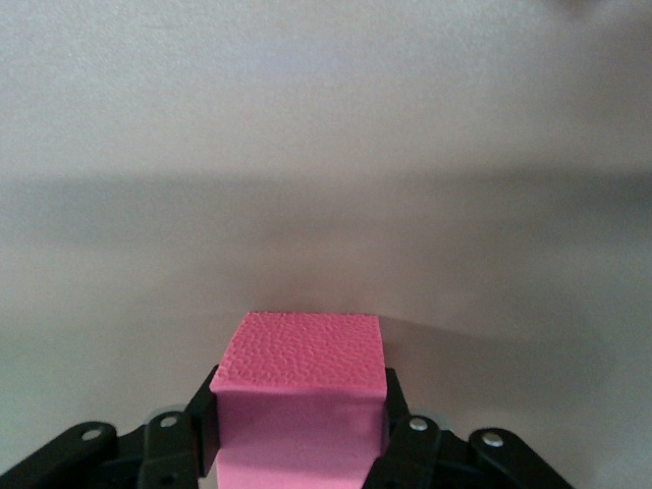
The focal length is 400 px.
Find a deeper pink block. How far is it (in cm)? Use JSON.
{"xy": [300, 386], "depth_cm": 12.9}
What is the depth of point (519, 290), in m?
0.171
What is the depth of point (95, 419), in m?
0.210
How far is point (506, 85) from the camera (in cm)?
14.3
